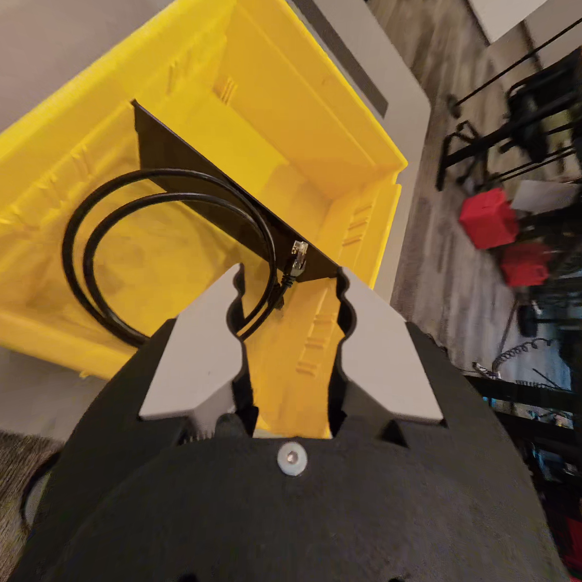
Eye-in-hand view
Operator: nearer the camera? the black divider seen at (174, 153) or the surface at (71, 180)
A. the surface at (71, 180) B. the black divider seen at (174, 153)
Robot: A.
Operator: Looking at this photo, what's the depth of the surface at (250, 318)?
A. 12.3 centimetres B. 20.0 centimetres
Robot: B.
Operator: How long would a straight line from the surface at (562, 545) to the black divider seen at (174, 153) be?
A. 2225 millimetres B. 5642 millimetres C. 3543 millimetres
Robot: A.
